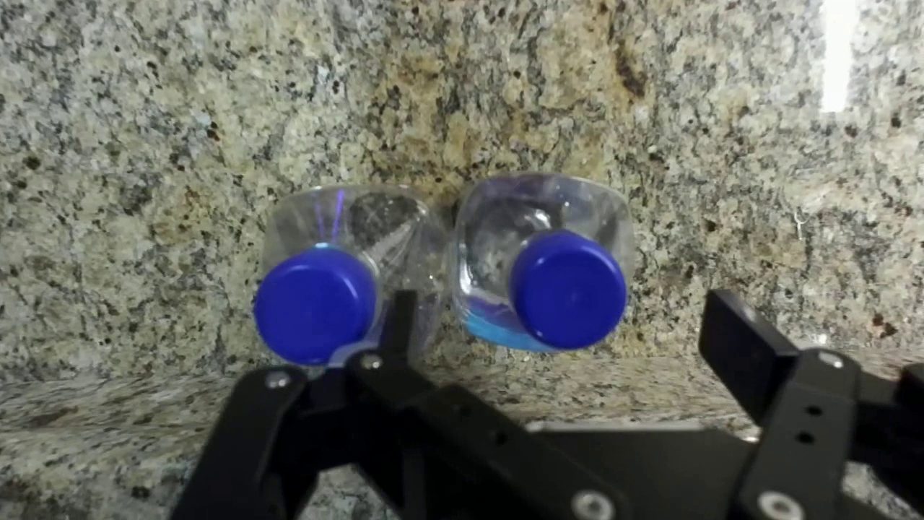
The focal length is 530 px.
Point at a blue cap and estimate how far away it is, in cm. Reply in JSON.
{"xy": [315, 293], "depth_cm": 13.7}
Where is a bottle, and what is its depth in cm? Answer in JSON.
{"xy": [559, 261], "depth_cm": 16.0}
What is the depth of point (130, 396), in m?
0.298
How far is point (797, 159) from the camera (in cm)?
30.7
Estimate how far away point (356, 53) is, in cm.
29.8
